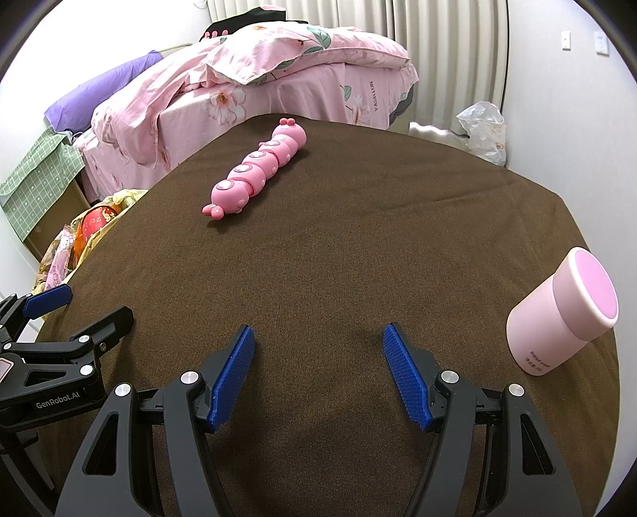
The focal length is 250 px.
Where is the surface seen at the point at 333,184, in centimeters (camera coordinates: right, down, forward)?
(1.3, -7.4, 20.8)

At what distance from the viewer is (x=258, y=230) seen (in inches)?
6.83

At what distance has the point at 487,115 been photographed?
1.08m

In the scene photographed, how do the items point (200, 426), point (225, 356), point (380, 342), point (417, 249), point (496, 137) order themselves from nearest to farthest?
1. point (200, 426)
2. point (225, 356)
3. point (380, 342)
4. point (417, 249)
5. point (496, 137)

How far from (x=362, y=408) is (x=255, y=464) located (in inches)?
2.25

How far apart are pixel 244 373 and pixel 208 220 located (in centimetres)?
13.4

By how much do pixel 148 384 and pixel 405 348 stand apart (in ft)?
0.45

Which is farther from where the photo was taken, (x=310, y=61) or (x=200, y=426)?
(x=310, y=61)

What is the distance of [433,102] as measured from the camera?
147.7cm

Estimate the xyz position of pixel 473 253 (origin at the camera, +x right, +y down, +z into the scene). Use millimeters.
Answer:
(114, -11, 156)

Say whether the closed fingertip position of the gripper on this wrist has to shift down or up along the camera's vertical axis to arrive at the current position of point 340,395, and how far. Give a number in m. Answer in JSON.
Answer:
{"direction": "down", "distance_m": 0.023}

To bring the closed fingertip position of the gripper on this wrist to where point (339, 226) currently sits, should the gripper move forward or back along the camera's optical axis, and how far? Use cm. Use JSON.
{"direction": "forward", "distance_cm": 4.5}

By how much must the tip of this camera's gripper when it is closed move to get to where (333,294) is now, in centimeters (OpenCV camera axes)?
(0.7, -2.2, 1.0)

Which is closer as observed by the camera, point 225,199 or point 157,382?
point 157,382

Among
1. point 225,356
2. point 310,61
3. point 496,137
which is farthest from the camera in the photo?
point 496,137

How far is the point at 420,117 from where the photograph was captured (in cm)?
162.7

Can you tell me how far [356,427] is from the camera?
0.09 metres

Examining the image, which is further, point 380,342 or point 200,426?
point 380,342

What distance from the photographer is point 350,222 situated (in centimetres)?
17.6

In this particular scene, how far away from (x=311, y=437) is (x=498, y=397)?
8.1cm

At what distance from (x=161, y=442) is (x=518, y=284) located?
0.25 m

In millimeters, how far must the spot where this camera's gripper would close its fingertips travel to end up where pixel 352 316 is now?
20

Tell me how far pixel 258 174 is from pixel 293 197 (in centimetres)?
3.5

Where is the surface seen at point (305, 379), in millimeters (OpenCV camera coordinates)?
(-6, 54, 110)

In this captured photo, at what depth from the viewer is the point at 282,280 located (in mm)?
146

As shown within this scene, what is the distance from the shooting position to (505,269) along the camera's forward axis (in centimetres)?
14.7

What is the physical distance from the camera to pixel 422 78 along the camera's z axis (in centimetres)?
136.7
